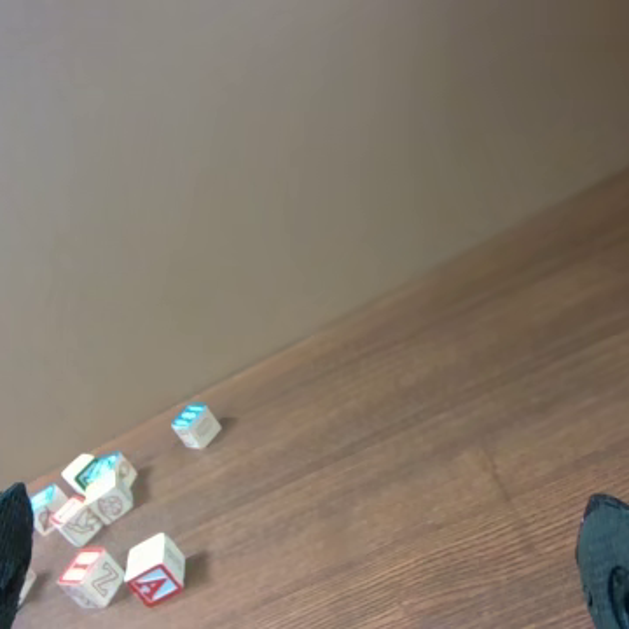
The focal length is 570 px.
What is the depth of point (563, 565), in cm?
27.0
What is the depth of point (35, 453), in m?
0.68
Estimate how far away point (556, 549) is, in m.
0.28
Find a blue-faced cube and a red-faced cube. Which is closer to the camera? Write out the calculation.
Blue-faced cube: at (196, 425), depth ≈ 54.0 cm
Red-faced cube: at (158, 565), depth ≈ 37.7 cm
Compare the depths: 37.7 < 54.0
Closer: red-faced cube
